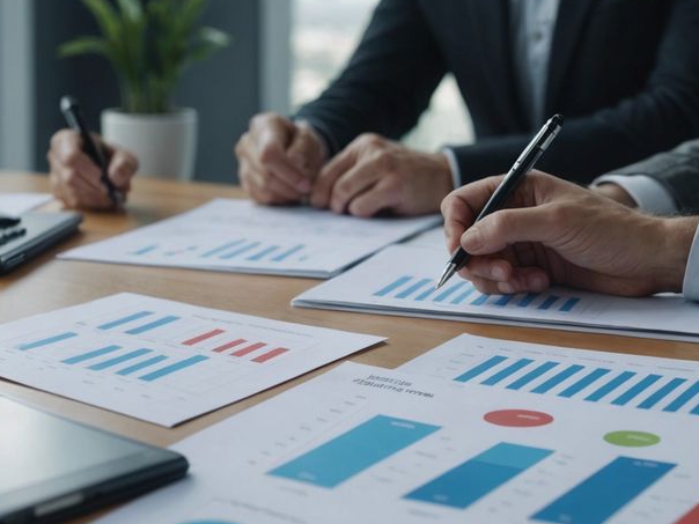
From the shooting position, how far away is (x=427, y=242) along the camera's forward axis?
142 cm

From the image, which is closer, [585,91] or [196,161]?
[585,91]

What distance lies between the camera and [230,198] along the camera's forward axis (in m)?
1.79

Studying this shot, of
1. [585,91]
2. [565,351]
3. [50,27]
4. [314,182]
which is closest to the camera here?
[565,351]

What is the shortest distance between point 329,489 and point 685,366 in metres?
0.39

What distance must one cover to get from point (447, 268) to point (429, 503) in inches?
21.6

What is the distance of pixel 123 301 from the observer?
111 cm

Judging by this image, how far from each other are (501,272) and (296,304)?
0.20 metres

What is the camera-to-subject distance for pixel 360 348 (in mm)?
950

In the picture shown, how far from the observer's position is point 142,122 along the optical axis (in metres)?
4.00

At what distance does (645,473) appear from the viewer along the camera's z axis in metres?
0.67

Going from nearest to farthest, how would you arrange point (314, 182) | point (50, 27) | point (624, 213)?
1. point (624, 213)
2. point (314, 182)
3. point (50, 27)

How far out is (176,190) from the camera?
1.87 m

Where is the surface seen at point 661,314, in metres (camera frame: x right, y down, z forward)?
(0.29, 0.05, 1.08)

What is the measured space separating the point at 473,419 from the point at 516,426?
0.10ft

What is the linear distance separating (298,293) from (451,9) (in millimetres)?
1047

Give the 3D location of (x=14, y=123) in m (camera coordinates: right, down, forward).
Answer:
(-1.29, -0.54, 4.30)

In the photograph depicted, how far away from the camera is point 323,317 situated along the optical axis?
1.07 m

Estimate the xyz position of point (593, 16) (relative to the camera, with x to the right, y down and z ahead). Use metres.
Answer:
(0.41, -0.42, 1.94)

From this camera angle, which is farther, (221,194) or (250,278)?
(221,194)

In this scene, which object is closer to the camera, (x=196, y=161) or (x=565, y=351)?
(x=565, y=351)

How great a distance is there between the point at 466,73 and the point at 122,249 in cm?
95

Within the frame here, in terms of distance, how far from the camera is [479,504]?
24.7 inches
